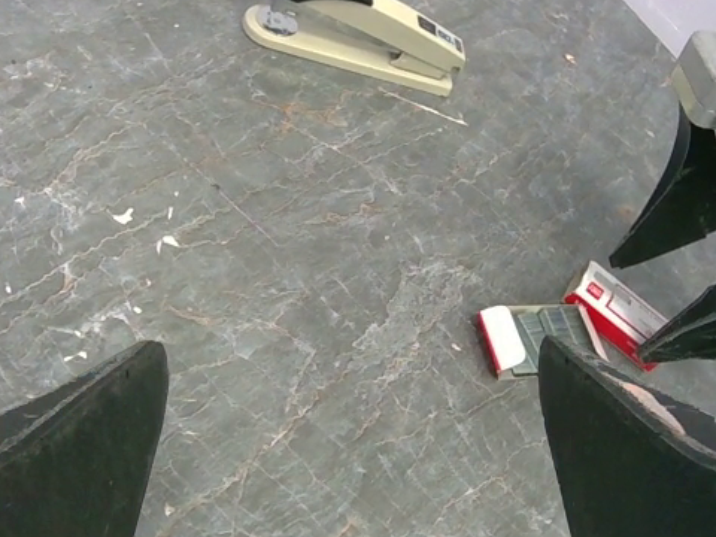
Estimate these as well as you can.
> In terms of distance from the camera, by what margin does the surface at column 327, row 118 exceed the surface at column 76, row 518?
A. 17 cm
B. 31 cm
B
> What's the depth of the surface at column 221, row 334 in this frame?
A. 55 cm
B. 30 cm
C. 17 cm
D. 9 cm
B
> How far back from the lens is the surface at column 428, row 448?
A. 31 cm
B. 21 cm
A
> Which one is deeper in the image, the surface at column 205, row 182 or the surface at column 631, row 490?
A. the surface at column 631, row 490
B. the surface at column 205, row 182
B
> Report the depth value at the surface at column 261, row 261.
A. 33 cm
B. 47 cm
A
